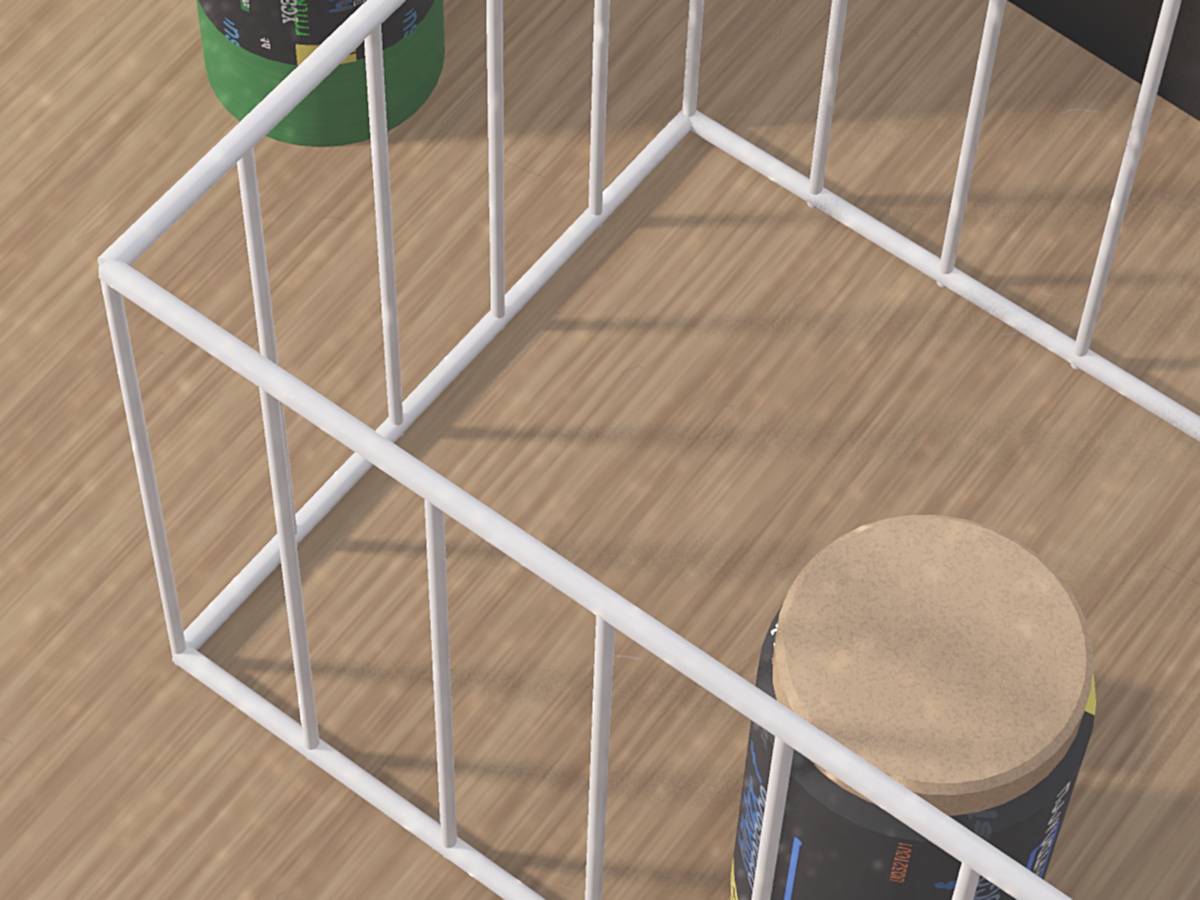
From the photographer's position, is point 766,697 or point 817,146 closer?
point 766,697

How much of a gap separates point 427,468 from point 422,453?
0.229m

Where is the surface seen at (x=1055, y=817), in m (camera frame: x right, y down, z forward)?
(0.109, 0.088, 0.777)

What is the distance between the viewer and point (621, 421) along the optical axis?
95.8 cm

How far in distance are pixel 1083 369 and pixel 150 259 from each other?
0.282 meters

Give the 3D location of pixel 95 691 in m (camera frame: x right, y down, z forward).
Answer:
(-0.141, 0.067, 0.907)

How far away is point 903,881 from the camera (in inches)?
30.42

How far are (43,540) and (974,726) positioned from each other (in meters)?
0.310

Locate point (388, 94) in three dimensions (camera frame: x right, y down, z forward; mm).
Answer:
(-65, -109, 998)

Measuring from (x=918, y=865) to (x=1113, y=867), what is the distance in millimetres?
138

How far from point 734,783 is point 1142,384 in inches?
7.00

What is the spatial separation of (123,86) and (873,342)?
0.250 metres

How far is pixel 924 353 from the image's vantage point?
97.3cm

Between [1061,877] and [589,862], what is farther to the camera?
[1061,877]

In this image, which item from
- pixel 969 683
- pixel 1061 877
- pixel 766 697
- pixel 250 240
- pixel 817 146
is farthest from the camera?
pixel 817 146

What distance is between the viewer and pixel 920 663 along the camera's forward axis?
75.5 centimetres

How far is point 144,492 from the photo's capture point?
833 mm

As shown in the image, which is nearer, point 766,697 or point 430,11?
point 766,697

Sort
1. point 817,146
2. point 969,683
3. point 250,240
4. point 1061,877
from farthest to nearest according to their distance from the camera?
point 817,146 > point 1061,877 > point 250,240 > point 969,683

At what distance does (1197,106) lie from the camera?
1017mm

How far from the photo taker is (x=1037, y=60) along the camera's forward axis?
1.033 meters

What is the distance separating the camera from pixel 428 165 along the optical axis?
3.301ft

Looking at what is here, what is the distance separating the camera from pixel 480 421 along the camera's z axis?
0.957 m
